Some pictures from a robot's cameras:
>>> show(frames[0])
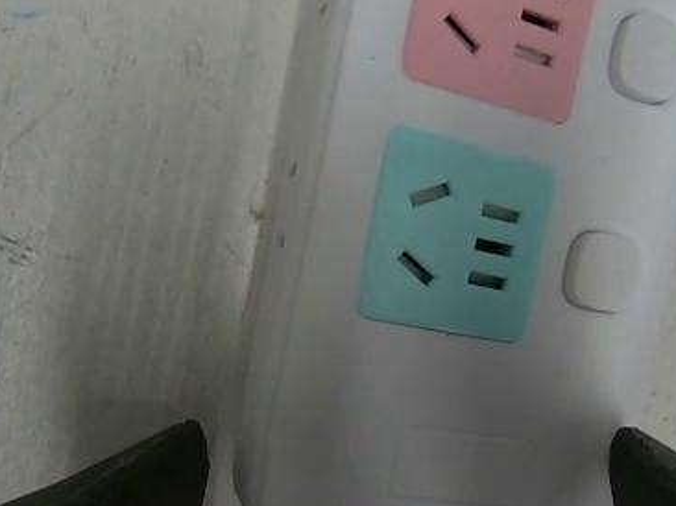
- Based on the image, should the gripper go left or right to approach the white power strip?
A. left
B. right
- B
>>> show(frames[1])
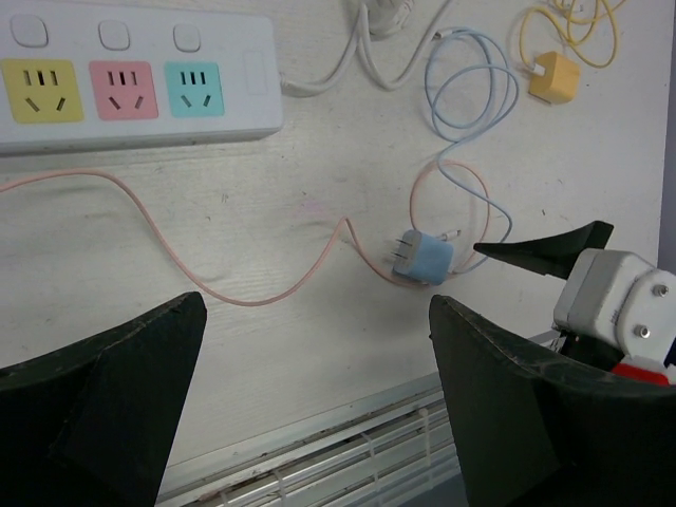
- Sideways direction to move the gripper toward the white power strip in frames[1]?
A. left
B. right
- A
